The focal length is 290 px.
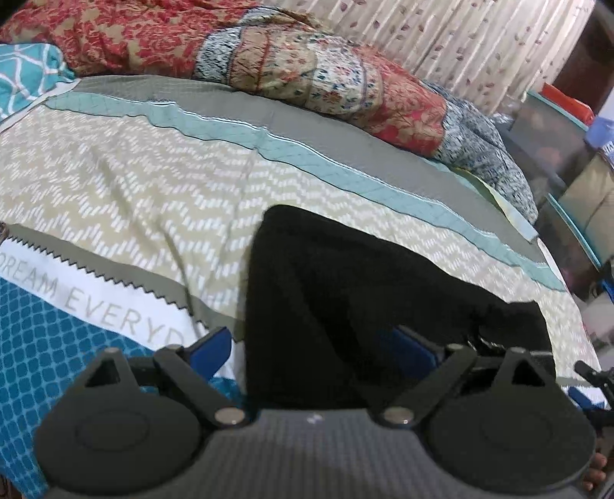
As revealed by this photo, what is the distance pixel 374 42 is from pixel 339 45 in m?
0.478

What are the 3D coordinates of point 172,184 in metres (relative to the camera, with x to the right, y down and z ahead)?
(-0.150, -0.084, 0.267)

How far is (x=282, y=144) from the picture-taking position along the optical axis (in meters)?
0.437

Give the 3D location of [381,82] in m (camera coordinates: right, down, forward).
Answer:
(0.159, -0.432, 0.573)

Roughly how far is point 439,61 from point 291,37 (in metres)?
0.842

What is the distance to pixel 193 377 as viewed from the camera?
72 mm

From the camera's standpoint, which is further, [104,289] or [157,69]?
[157,69]

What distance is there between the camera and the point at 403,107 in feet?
1.973

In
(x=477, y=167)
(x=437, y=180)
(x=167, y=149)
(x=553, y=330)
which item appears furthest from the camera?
(x=477, y=167)

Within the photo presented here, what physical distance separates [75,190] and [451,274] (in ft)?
1.586

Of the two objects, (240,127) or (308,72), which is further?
(308,72)

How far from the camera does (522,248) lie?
0.616m

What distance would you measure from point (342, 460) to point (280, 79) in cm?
64.8

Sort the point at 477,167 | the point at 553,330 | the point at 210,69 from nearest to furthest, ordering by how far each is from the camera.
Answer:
the point at 553,330 → the point at 210,69 → the point at 477,167

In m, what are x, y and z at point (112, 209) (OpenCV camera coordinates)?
(-0.190, -0.051, 0.216)

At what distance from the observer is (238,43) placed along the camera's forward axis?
0.486 meters

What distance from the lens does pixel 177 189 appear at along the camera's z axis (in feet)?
0.869

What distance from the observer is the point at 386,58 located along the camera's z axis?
0.731 metres

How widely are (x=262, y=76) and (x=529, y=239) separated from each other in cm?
86.1

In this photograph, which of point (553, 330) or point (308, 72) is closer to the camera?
point (553, 330)

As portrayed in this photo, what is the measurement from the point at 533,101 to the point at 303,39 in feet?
3.959

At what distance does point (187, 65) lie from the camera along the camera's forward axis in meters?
0.457

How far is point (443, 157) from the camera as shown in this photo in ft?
2.332
